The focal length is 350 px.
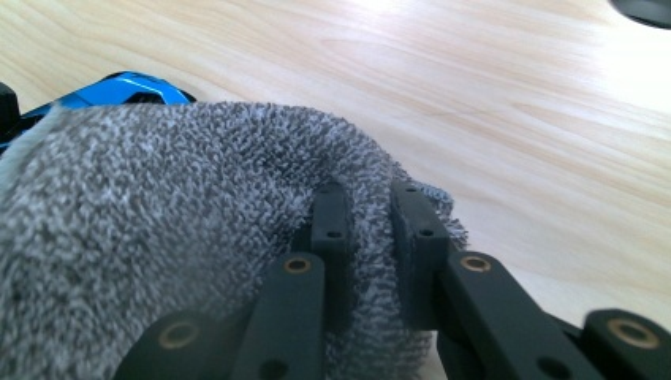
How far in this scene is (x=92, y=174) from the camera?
0.070 metres

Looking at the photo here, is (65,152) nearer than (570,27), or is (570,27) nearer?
(65,152)

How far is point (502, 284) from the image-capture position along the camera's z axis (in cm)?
6.2

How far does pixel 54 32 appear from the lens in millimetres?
219

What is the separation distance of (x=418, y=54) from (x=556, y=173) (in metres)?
0.082

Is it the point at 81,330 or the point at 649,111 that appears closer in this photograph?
the point at 81,330

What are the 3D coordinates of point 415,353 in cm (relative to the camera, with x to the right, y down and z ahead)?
(1.8, 3.6, 7.6)

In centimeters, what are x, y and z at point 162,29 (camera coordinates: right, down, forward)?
(-10.3, -9.6, 20.4)

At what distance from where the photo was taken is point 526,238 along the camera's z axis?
0.124 metres

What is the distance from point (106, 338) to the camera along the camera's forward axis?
0.068m

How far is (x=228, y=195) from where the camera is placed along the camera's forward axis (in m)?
0.081

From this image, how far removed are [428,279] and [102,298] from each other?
66mm

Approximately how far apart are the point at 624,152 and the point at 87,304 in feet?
0.582

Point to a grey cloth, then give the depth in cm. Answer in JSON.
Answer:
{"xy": [159, 238], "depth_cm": 7.3}

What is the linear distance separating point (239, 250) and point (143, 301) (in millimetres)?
22

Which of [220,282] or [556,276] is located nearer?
[220,282]

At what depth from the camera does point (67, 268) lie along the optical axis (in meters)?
0.066

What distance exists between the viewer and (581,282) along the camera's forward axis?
0.380 feet
